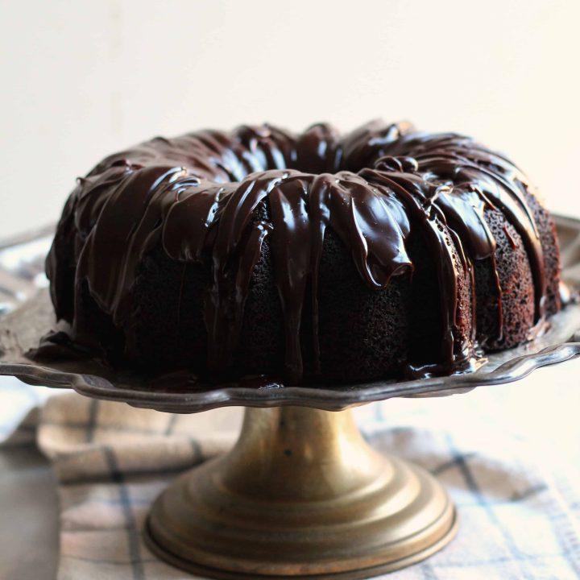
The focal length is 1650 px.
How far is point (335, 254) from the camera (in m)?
0.679
